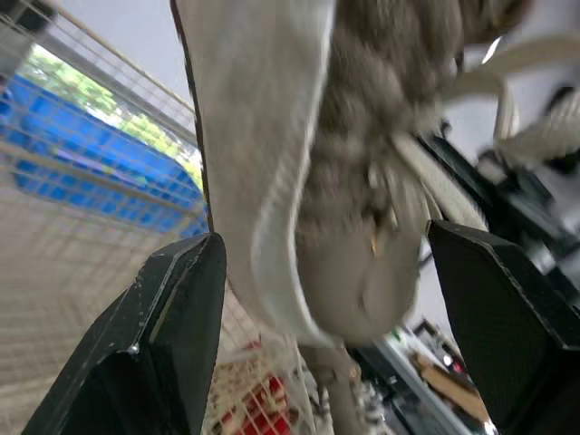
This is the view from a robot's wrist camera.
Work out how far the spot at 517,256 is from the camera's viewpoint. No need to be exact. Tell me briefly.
Around 7 cm.
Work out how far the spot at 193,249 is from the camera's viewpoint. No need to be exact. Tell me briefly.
Around 8 cm.
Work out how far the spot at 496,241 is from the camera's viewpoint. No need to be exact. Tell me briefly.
Around 8 cm.
